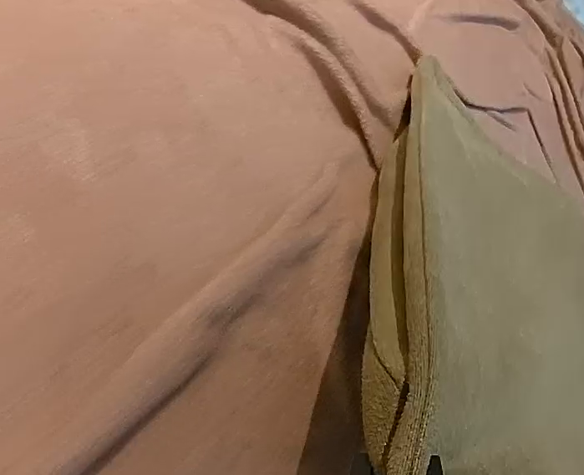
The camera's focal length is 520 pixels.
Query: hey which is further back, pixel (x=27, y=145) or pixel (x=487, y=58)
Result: pixel (x=487, y=58)
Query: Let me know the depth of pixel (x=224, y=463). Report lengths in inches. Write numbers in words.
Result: six inches
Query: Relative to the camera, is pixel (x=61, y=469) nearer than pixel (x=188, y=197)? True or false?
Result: true
